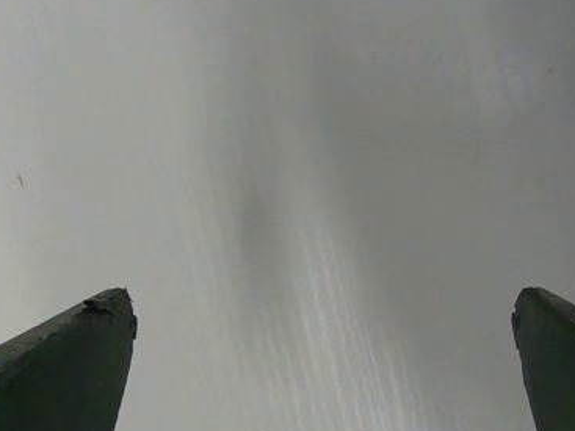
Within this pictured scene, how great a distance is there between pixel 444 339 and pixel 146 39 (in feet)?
0.439

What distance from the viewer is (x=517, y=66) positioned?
18.0 centimetres

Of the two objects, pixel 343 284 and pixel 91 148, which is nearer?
pixel 343 284

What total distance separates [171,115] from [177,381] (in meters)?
0.093

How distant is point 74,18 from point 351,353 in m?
0.145

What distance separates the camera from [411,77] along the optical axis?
0.191 meters

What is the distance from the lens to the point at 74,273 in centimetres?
24.9

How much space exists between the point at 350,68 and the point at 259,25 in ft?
0.104

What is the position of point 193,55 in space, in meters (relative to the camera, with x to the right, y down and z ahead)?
(-0.029, -0.051, 0.217)

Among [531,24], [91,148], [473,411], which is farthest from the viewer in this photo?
[91,148]

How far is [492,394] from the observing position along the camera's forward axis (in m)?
0.197

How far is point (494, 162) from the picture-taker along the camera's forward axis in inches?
7.34

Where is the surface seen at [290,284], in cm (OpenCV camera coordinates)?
(0.2, 2.2, 21.6)

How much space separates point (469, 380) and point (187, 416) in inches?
3.99

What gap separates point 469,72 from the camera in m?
0.185

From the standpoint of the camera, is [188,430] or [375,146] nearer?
[375,146]

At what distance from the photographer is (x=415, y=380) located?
0.675 feet

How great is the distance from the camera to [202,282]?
0.751 ft

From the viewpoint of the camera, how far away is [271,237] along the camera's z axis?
0.710 feet

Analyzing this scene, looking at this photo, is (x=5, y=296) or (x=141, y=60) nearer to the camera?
(x=141, y=60)

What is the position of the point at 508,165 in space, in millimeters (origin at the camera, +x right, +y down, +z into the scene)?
(62, -14, 185)

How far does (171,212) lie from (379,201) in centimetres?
7.2

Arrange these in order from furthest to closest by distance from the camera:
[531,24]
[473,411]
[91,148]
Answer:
[91,148], [473,411], [531,24]
